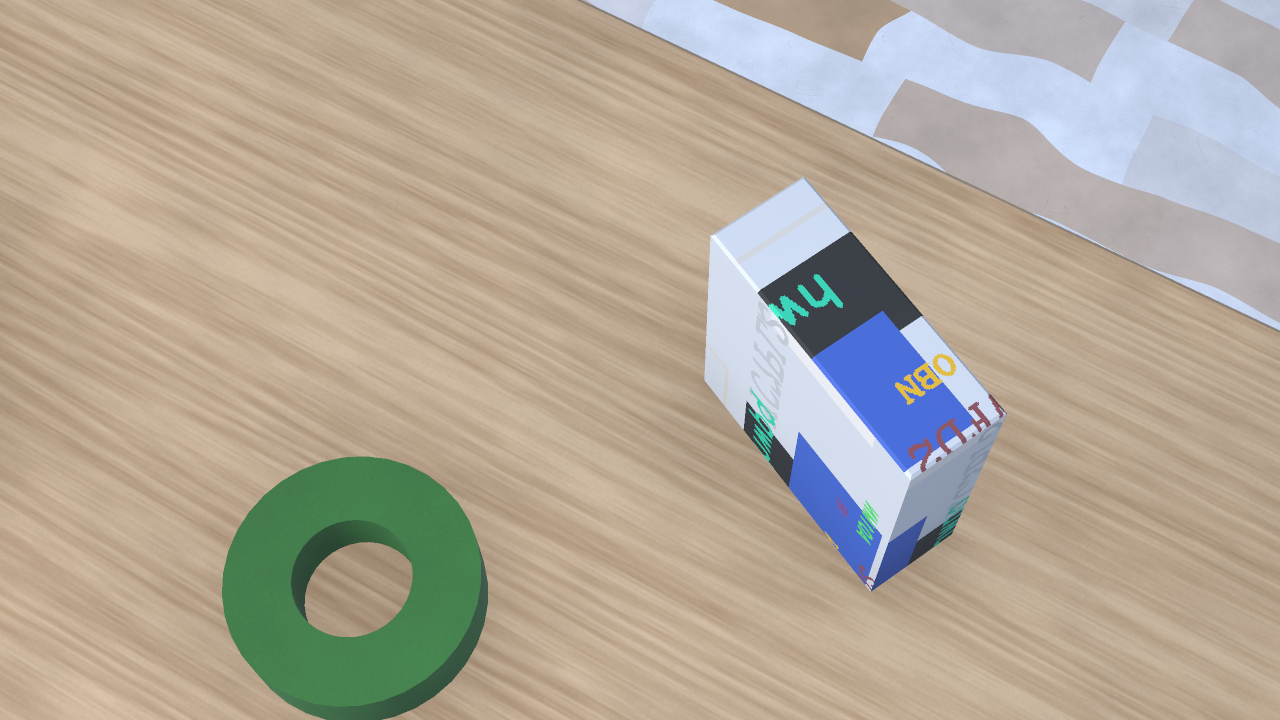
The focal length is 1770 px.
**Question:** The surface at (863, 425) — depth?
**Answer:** About 40.7 centimeters

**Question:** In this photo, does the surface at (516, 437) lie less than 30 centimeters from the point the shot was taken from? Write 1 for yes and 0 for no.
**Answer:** 0

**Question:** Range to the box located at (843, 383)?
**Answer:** About 40.9 centimeters

